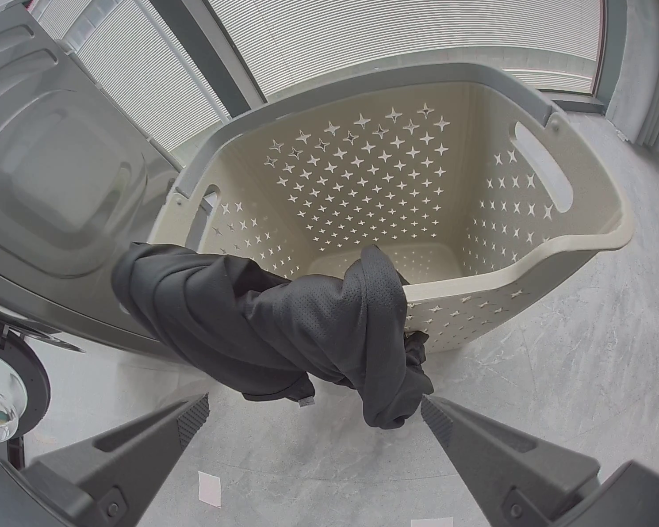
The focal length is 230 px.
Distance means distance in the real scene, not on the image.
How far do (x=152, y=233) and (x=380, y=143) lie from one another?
295mm

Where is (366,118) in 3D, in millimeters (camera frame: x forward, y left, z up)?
(263, -49, 182)

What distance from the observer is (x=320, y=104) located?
25.0 cm

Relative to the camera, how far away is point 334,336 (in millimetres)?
128

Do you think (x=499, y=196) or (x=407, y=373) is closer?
(x=407, y=373)

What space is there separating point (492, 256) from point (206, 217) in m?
0.388

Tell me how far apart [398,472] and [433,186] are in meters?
0.472

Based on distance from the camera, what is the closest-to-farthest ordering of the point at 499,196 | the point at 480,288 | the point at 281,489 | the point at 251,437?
the point at 480,288, the point at 499,196, the point at 281,489, the point at 251,437

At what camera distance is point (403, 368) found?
16.0 cm

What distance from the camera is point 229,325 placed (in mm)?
140

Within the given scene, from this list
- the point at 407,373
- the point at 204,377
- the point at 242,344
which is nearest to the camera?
the point at 242,344

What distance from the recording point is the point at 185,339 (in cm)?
14.6

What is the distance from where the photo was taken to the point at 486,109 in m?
0.208

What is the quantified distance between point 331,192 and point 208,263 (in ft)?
0.879

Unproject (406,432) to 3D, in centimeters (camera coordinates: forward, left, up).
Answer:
(31.9, -13.7, -28.2)

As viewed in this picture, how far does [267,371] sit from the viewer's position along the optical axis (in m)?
0.198

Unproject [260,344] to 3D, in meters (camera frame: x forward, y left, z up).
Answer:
(0.154, 0.049, -0.058)

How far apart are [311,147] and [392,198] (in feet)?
0.522

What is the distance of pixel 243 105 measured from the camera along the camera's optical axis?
0.544m

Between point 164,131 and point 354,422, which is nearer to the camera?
point 354,422

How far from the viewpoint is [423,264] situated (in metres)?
0.462

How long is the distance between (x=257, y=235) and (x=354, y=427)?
0.371 metres

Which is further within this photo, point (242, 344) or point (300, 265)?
point (300, 265)
